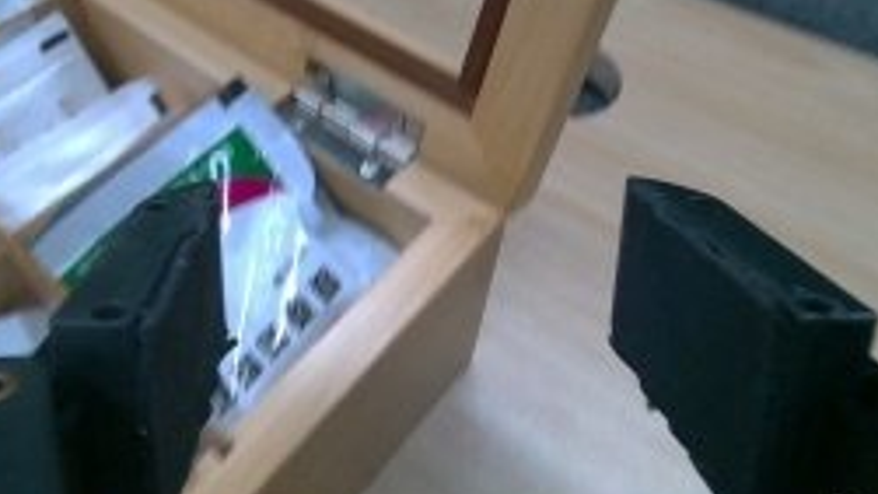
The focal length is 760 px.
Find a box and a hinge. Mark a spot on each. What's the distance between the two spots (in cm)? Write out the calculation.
Box: at (376, 29), depth ≈ 19.4 cm
Hinge: at (365, 134), depth ≈ 19.2 cm
Gap in the image plane ≈ 2.7 cm
Depth gap = 19.4 - 19.2 = 0.2 cm
Total distance = √(gap in the image plane² + depth gap²) = √(2.7² + 0.2²) = 2.7 cm
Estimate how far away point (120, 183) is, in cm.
18.1
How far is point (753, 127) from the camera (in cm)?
29.3
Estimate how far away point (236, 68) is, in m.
0.208
